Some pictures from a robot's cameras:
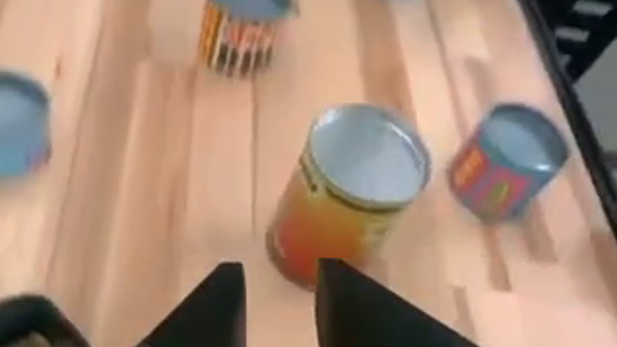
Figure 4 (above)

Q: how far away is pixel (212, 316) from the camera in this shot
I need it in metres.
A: 0.080
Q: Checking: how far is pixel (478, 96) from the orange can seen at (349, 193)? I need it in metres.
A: 0.287
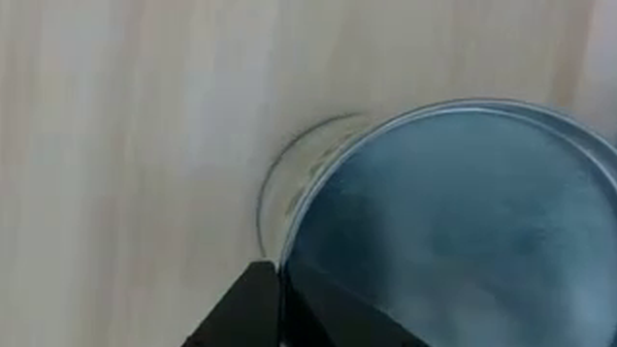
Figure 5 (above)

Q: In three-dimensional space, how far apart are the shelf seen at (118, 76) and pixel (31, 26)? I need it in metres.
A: 0.035
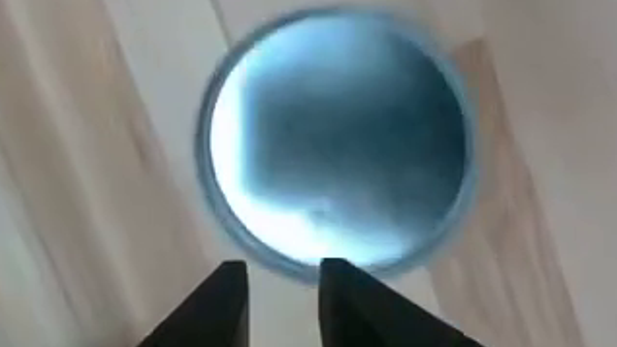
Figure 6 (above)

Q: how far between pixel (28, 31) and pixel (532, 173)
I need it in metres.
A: 0.216
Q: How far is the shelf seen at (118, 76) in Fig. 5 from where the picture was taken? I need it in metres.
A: 0.205
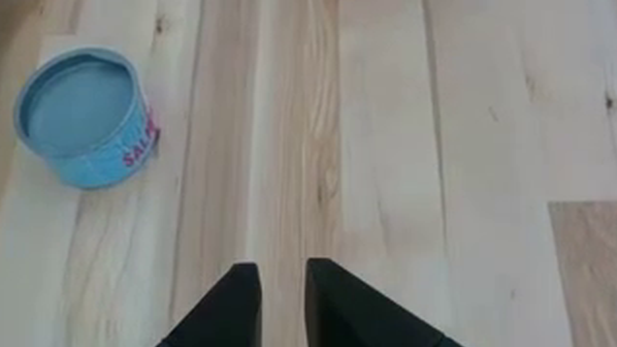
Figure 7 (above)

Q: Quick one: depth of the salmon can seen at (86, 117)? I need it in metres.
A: 0.302
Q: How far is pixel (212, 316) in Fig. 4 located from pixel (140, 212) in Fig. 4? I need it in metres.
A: 0.330
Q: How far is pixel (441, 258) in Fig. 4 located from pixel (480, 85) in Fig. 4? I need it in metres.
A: 0.201
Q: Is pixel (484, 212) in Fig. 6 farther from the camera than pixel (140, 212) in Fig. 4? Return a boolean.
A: false
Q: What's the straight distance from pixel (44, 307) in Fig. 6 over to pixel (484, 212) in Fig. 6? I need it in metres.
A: 0.207
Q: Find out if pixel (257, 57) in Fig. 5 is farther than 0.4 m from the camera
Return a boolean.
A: false
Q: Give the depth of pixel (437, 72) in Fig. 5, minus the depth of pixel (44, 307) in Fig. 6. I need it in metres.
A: -0.081
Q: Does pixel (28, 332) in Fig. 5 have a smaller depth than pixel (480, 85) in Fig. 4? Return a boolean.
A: true
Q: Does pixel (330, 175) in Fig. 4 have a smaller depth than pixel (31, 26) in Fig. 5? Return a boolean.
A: false
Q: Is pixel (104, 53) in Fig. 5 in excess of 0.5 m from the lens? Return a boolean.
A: false
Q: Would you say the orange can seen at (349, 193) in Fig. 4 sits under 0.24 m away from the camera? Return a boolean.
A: false
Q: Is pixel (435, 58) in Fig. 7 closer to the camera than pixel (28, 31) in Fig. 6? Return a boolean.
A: false
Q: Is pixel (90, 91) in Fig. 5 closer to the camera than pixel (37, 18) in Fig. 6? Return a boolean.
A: true
